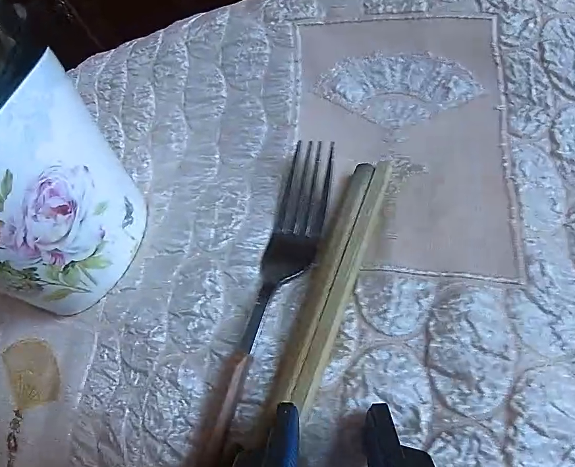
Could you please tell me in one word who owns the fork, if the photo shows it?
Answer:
Unknown
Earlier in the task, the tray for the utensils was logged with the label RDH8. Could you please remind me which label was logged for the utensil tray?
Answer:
The label was RDH8.
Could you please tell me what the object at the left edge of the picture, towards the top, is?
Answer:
It is a white cup-like container with a pink flower design.
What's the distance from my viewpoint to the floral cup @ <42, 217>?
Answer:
about 6.0 inches
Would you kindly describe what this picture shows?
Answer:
A fork, a pair of wooden sticks that look like chopsticks and a white container with a floral design are on a pale, textured cloth, with two dark gripper tips at the bottom edge.
